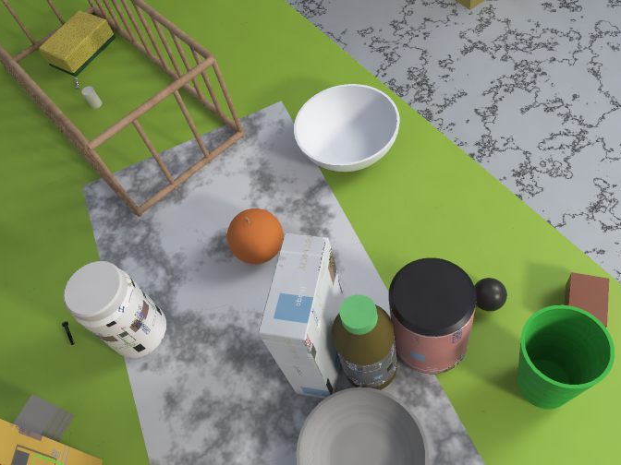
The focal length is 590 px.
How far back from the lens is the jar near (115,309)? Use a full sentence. The camera sees the jar near (115,309) at a depth of 21.7 inches.
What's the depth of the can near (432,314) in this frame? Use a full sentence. The z-distance from the camera to the can near (432,314) is 19.4 inches.
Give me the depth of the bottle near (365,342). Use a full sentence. In camera coordinates, the bottle near (365,342) has a depth of 19.2 inches.
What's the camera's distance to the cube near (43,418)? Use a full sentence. The cube near (43,418) has a depth from the camera of 22.9 inches.
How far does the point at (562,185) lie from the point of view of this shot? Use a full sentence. Measured from the camera, the point at (562,185) is 59.7 inches away.
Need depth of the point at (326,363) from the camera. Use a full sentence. From the viewpoint of this photo, the point at (326,363) is 20.8 inches away.
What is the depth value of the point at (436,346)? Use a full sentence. The estimated depth of the point at (436,346) from the camera is 20.0 inches.
